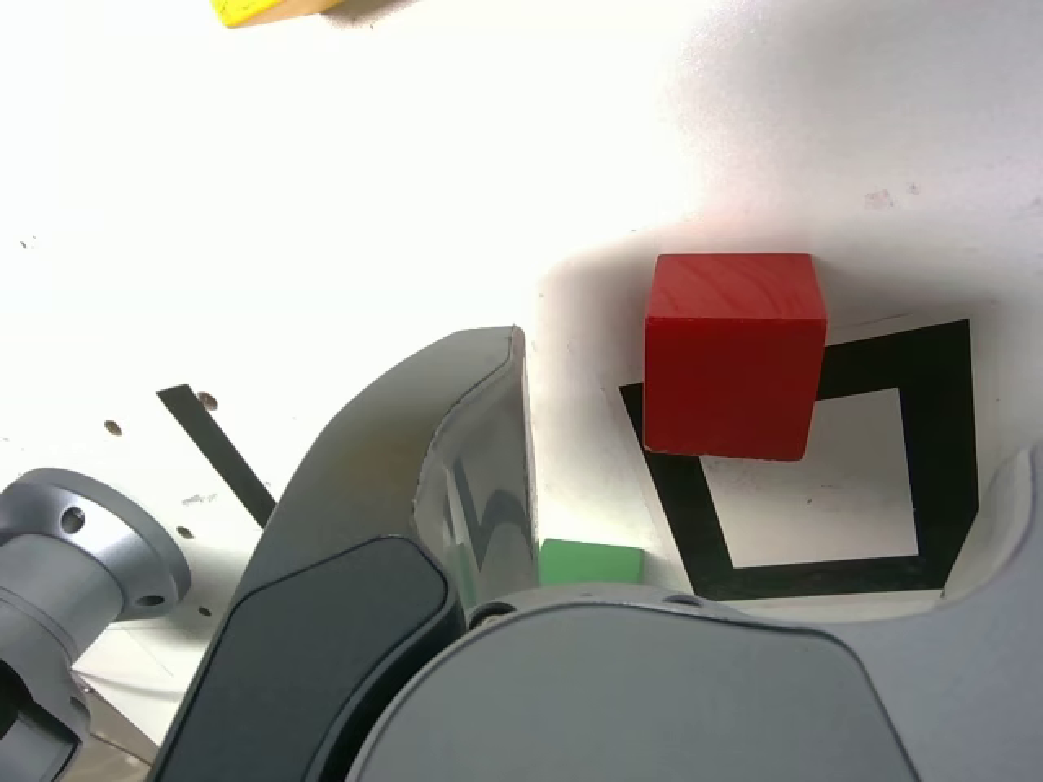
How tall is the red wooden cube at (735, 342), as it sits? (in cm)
3.9 centimeters.
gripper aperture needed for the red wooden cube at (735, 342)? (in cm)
4.0 centimeters.
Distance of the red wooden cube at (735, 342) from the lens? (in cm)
14.8 centimeters.
